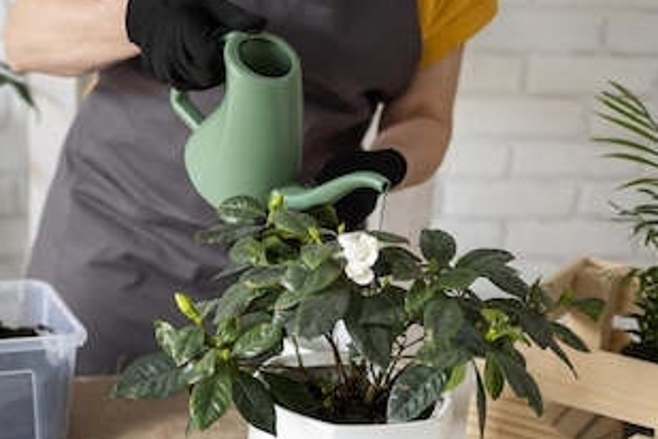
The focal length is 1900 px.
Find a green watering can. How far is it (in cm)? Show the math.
Pixel: (256, 131)
Endpoints: (224, 37), (301, 209)
Size in the image = sqrt((301 - 224)**2 + (209 - 37)**2) = 188 px
True size ~ 19.3 cm
Depth = focal length * true size / size in the image = 1900 * 19.3 / 188 = 195.1 cm
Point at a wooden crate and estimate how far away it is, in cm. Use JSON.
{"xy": [633, 399], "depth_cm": 194.1}
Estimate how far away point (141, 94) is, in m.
2.45
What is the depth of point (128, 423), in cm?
211.4
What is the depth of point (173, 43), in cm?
202.7
